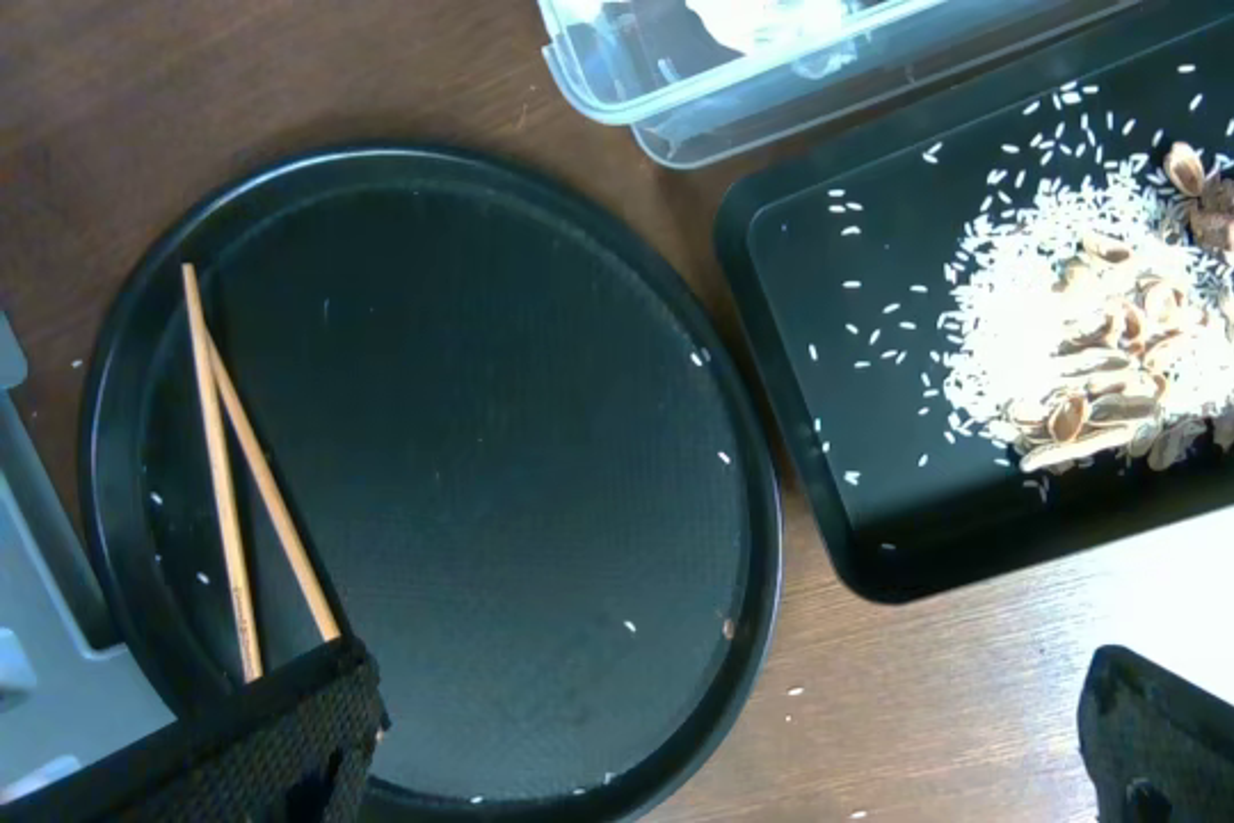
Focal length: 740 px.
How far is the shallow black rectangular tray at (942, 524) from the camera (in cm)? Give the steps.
Actual size: about 19.9 cm
Edge pixels: (1037, 53), (1177, 517)
Size in the image = sqrt((1177 - 1037)^2 + (517 - 53)^2) = 485 px
Distance = focal length * actual size / size in the image = 740 * 19.9 / 485 = 30.4 cm
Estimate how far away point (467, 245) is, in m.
0.346
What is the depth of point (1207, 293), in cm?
30.3
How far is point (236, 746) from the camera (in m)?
0.069
